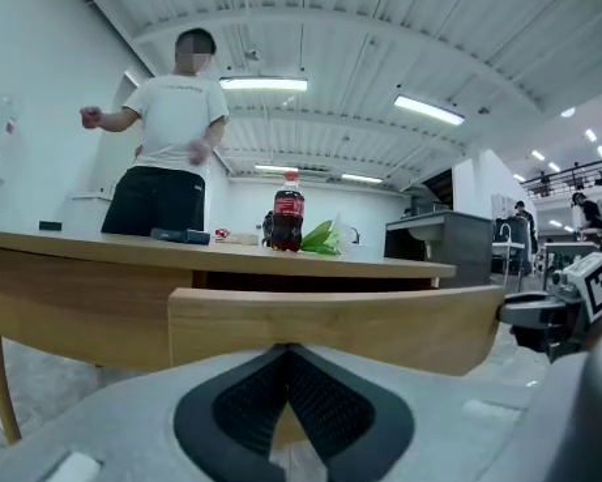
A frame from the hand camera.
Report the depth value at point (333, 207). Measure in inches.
Its depth is about 216.8 inches.

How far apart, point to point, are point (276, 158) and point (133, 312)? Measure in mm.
~5394 millimeters

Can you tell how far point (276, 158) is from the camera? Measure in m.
The depth is 5.018 meters.

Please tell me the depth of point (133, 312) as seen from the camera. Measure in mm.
The depth is 143 millimeters.

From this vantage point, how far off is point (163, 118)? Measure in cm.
Around 72.3 centimeters.

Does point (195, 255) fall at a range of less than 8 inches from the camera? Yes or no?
Yes.

